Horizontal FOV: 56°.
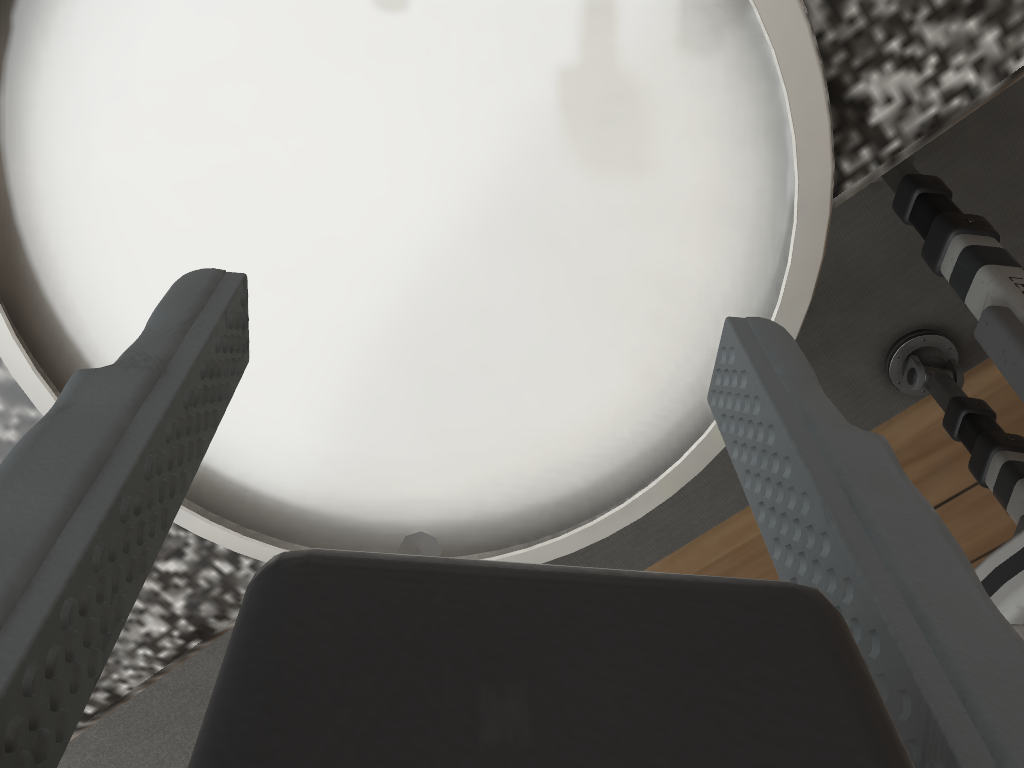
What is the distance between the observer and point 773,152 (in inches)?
11.49

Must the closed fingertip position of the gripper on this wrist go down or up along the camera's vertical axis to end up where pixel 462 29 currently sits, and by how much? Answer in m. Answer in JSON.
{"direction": "up", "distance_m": 0.093}

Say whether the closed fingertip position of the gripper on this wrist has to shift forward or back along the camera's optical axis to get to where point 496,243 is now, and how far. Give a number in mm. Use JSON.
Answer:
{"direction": "forward", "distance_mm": 136}

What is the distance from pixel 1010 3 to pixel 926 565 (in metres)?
0.232

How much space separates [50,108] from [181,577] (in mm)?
175

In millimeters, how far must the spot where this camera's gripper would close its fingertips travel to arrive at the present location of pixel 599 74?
142

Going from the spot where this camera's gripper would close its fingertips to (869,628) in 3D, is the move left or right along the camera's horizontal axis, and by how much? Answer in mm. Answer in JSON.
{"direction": "right", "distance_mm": 43}

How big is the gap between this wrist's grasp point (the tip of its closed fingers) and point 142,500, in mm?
72

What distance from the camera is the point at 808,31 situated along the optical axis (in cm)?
26.3

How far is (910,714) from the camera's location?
0.306ft

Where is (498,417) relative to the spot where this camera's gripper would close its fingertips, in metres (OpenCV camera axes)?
(0.000, 0.019, 0.165)

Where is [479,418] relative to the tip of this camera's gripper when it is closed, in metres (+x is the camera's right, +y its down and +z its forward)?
(-0.007, 0.020, 0.165)

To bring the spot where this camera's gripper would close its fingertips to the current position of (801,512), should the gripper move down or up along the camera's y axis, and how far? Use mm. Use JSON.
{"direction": "down", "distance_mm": 24}

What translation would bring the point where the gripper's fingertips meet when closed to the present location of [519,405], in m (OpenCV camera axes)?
(0.007, 0.015, 0.163)

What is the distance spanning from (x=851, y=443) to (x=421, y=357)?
0.207 m

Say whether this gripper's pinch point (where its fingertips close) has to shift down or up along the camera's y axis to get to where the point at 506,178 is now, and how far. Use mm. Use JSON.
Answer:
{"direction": "up", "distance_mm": 54}

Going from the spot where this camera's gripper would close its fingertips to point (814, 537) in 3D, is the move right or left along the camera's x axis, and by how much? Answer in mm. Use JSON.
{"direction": "right", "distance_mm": 42}

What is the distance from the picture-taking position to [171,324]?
14.1cm

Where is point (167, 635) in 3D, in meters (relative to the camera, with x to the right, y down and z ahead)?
(-0.135, 0.099, 0.381)

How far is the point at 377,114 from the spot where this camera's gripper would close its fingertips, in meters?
0.142
